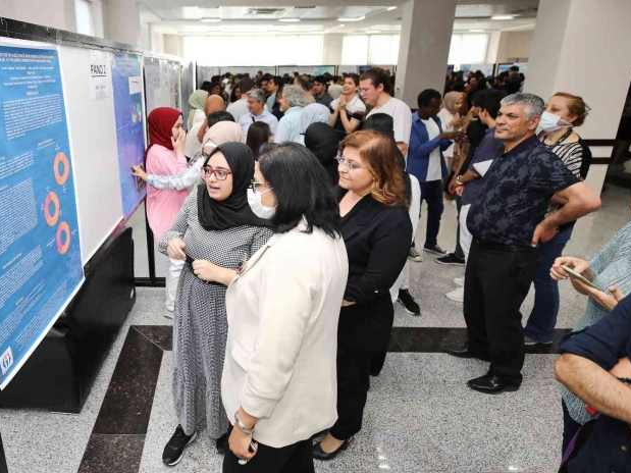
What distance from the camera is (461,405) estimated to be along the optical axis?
92.7 inches

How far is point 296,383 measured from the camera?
1.22m

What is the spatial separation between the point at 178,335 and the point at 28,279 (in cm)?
65

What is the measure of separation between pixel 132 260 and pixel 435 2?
762cm

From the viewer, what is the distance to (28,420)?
2.04m

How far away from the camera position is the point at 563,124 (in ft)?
8.65

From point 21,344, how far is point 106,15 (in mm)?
9336

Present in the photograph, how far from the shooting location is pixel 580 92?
4995 mm

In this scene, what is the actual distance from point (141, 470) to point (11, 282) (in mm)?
1081

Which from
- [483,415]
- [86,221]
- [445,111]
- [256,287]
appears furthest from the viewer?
[445,111]

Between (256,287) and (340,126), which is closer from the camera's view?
(256,287)

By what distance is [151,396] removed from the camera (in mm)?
2286

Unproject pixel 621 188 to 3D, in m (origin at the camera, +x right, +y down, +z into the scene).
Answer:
(5.13, -0.81, 7.48)

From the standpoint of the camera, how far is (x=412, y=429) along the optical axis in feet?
7.10

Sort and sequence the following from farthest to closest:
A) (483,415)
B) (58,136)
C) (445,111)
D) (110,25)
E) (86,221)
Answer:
(110,25) → (445,111) → (483,415) → (86,221) → (58,136)

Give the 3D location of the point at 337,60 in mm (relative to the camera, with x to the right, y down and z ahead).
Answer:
(927, -7269, 18279)

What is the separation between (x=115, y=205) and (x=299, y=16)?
1165 centimetres

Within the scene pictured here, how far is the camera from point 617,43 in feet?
16.1

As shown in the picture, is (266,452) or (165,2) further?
(165,2)

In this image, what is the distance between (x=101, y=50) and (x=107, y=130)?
0.36m

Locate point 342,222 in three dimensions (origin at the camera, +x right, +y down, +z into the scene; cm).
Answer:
(11, -6, 181)

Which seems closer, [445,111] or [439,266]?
[439,266]

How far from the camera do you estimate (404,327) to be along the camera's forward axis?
311 centimetres
